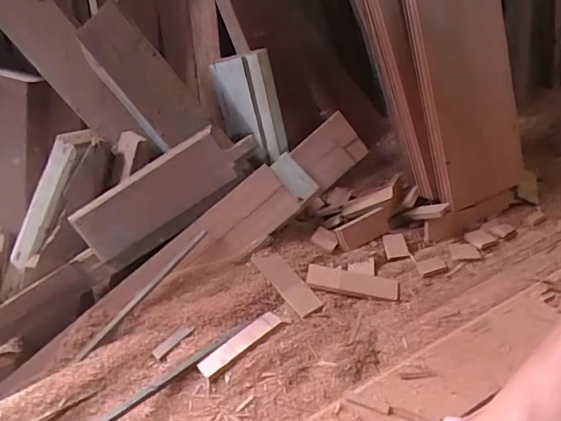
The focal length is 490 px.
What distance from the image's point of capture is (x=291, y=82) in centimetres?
114.4

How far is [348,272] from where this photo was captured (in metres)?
0.885

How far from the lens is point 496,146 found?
128.8cm

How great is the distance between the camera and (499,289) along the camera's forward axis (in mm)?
824

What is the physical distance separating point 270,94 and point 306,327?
53.8 cm

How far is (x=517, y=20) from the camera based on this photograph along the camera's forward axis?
1.511 meters

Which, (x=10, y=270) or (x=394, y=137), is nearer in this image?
(x=10, y=270)

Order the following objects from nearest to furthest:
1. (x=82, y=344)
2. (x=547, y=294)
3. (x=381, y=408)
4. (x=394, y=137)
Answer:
(x=381, y=408)
(x=547, y=294)
(x=82, y=344)
(x=394, y=137)

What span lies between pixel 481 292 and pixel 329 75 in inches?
25.50

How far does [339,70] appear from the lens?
1226 millimetres

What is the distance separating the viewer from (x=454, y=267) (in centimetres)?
88.5

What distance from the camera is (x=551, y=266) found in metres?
0.860

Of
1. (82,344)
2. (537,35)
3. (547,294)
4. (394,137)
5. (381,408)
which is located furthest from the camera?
(537,35)

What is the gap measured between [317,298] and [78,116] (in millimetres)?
612

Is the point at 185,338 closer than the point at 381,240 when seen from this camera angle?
Yes

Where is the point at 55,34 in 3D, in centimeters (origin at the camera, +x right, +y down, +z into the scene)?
(-44.1, -34.4, 95.5)

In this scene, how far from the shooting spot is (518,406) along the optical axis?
0.347 meters

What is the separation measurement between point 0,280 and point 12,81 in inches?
16.70

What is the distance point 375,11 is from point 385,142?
30.0cm

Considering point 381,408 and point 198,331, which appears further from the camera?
point 198,331

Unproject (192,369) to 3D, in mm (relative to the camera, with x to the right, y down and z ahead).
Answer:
(-141, 254, 779)

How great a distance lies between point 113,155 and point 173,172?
6.44 inches

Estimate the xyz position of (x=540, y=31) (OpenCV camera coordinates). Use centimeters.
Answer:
(84.2, -58.0, 157.4)
